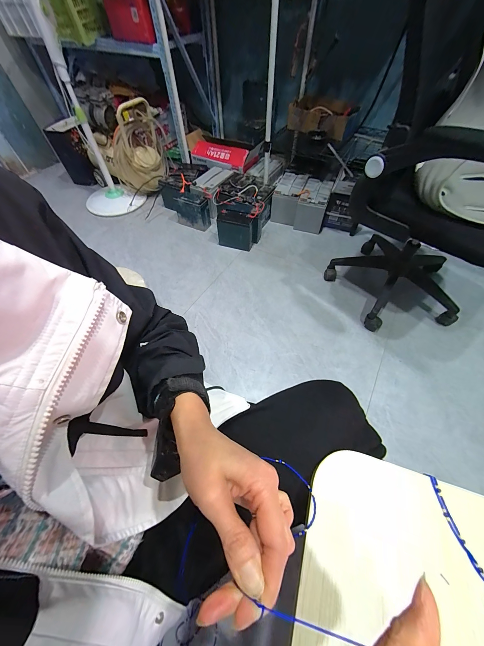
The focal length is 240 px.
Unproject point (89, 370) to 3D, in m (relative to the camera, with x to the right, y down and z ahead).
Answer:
(-0.120, 0.037, 0.187)

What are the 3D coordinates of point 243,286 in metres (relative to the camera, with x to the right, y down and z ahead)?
(0.007, -0.180, 1.168)

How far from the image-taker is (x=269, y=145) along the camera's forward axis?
1.228 meters

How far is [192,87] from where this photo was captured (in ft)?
4.887

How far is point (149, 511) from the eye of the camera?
0.845 feet

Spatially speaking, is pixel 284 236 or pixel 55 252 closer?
pixel 55 252

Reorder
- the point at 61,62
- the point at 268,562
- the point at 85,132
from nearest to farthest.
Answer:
1. the point at 268,562
2. the point at 61,62
3. the point at 85,132

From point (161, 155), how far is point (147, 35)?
19.60 inches

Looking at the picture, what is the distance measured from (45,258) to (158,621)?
39.2cm

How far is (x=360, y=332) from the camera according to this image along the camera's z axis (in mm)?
979

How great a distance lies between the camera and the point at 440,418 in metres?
0.781

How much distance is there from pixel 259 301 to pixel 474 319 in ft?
3.008

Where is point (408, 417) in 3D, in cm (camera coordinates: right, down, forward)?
(55.1, 31.3, 78.5)

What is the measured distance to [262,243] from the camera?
4.295 feet

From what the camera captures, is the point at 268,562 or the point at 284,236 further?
the point at 284,236

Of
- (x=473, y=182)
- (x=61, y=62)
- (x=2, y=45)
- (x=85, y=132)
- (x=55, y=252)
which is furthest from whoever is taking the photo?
(x=2, y=45)

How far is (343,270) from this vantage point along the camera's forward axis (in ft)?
3.748

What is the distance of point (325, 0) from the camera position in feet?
3.173

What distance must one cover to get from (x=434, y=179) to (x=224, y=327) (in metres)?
0.803

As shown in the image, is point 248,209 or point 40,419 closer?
point 40,419

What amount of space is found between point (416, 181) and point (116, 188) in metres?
1.650

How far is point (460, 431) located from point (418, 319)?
44.9cm

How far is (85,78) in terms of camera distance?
1.522 m
